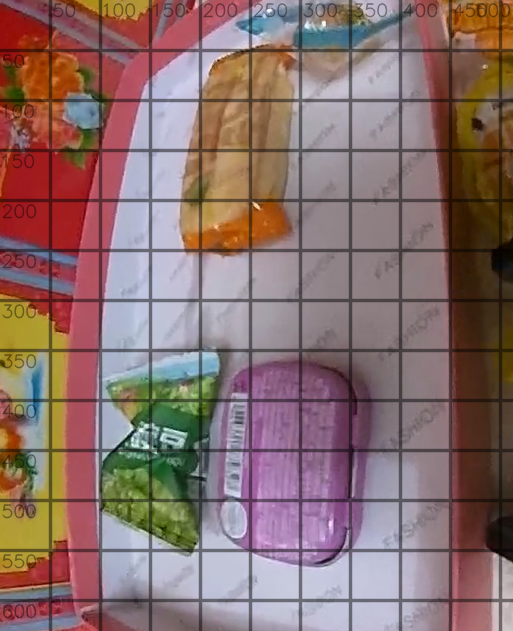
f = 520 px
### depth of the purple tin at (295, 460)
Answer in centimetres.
Around 13.8 cm

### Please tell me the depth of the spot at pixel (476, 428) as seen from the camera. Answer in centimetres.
Around 10.6 cm

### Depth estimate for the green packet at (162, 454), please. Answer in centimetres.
Around 16.6 cm

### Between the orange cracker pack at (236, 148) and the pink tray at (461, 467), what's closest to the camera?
The pink tray

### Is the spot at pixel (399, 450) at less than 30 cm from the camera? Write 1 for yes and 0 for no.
1

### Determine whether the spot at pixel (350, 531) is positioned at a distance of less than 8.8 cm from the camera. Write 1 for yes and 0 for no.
0

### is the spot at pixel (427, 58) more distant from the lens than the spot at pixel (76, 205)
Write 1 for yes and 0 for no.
0

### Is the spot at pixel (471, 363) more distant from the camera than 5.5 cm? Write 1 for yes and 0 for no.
1

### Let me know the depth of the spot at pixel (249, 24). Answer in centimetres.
Around 18.0 cm

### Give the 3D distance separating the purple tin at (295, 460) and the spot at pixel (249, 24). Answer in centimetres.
Around 16.3 cm

